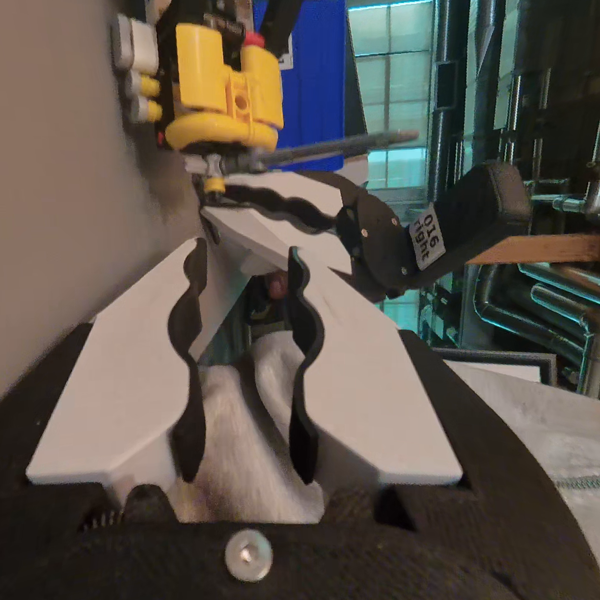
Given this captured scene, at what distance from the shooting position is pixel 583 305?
9.234ft

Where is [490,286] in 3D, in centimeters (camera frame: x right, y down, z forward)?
(184.1, -16.1, 419.8)

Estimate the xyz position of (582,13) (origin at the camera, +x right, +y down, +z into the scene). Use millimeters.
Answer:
(2382, -2486, 3641)

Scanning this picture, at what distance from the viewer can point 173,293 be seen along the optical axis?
101mm

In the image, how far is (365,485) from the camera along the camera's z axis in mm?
68

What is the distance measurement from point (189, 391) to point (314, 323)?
3.7 centimetres

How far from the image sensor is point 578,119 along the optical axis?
12.249 ft

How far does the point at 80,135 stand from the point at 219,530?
0.330 ft

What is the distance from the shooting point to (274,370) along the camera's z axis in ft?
0.762

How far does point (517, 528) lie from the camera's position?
6.2 cm

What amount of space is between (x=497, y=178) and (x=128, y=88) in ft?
0.666

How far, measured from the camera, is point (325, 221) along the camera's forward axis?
0.264 metres

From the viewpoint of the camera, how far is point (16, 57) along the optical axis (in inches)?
2.96

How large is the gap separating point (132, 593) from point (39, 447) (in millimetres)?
31

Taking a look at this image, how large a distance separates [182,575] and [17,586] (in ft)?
0.064

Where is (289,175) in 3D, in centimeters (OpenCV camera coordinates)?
(-0.9, -8.0, 24.8)

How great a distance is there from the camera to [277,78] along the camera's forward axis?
5.29 inches
